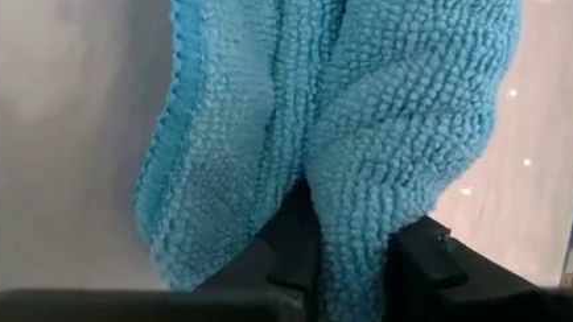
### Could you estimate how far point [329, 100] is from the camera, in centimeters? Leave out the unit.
9.0

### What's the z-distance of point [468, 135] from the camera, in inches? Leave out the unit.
3.2

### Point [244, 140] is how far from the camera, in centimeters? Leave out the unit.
9.2

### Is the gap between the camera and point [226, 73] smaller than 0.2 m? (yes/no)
Yes

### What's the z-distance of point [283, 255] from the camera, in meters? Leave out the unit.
0.069

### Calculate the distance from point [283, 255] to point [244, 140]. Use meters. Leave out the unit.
0.031

